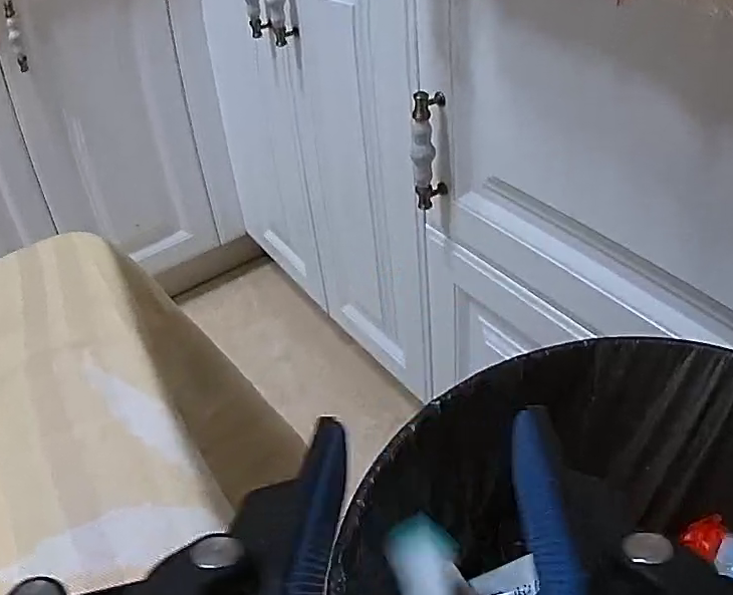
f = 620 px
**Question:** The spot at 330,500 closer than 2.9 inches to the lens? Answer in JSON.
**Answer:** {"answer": false}

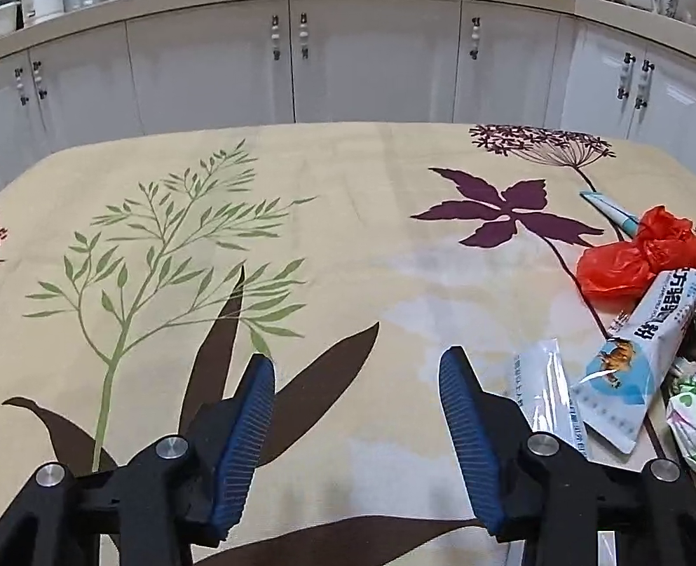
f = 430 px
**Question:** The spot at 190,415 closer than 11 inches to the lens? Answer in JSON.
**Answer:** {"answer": true}

